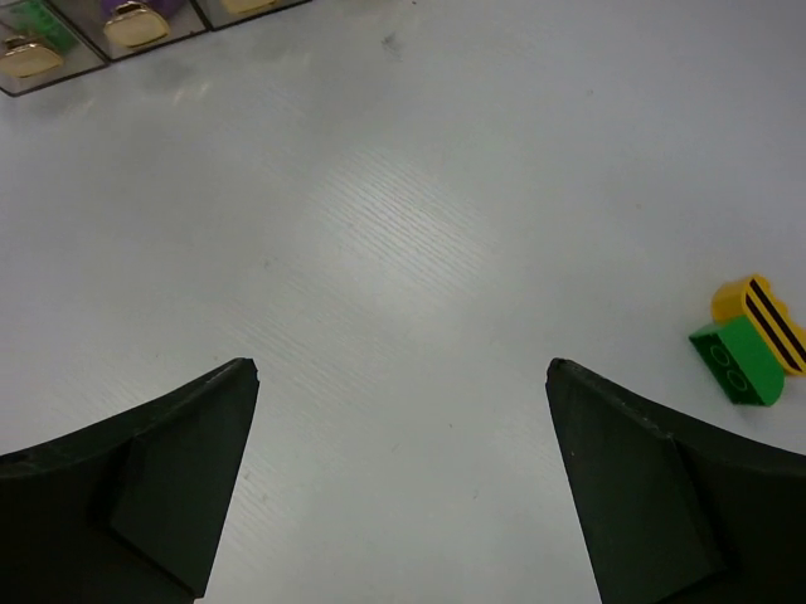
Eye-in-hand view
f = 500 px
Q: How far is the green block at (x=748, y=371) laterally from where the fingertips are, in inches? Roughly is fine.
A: right: 7
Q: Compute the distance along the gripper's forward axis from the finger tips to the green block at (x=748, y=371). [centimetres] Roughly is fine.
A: 6
